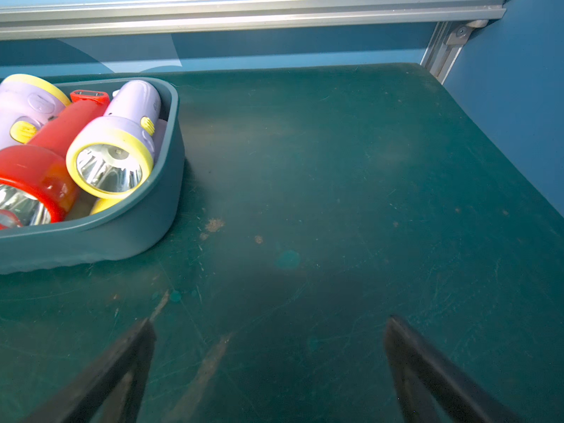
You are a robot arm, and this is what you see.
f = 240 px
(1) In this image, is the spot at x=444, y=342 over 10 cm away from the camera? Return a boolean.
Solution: true
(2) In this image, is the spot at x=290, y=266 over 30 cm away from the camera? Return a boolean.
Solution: false
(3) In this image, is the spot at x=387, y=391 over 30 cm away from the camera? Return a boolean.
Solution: false
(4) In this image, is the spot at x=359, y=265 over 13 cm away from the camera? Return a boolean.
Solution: true
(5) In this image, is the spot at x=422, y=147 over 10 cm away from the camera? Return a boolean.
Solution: true
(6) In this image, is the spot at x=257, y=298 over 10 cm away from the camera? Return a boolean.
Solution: true
